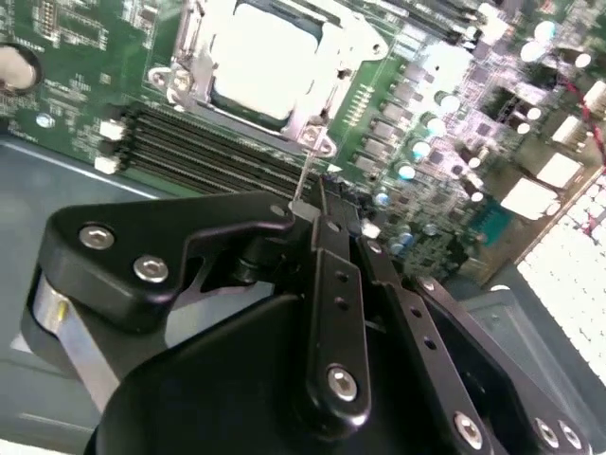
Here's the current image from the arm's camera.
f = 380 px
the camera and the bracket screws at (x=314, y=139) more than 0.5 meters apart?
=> no
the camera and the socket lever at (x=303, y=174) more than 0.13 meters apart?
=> yes
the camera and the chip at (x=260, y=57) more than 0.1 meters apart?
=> yes
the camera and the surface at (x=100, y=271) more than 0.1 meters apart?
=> no
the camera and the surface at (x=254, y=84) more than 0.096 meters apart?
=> yes
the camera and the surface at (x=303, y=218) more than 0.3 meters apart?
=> no
